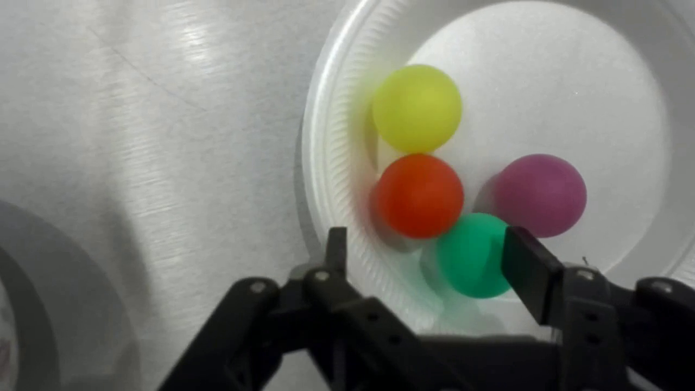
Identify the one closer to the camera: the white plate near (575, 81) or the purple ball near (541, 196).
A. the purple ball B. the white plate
A
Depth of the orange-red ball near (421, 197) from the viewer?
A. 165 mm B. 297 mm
A
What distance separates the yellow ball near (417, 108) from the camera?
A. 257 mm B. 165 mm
B
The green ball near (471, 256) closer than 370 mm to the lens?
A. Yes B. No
A
